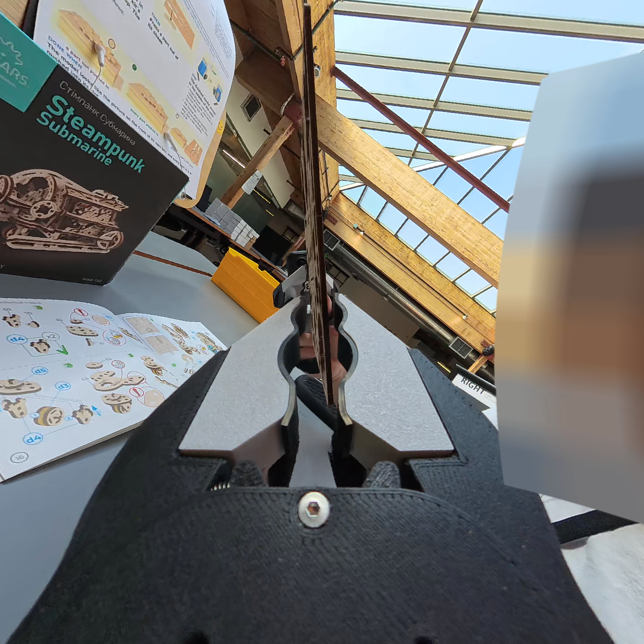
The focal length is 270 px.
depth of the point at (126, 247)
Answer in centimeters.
about 32.0 centimeters

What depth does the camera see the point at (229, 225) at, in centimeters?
about 331.0 centimeters

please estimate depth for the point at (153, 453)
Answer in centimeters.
about 6.4 centimeters

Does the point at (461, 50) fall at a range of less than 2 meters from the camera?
no

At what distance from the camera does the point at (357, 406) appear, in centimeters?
about 7.5 centimeters

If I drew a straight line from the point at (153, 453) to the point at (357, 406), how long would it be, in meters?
about 0.051 meters

